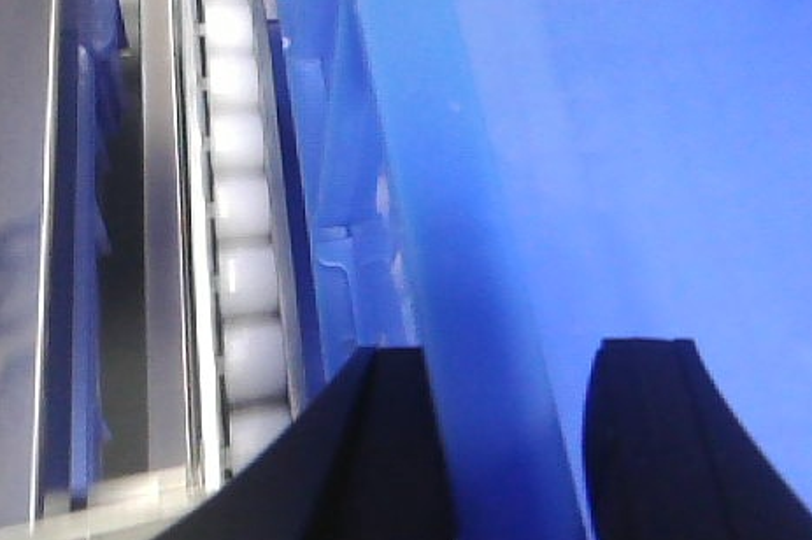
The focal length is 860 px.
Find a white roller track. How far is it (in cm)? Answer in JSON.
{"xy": [258, 411], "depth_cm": 32.0}
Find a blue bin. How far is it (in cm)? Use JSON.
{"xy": [702, 55], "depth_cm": 33.7}
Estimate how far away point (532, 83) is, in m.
0.320
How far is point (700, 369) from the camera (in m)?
0.096
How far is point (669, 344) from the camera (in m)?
0.101
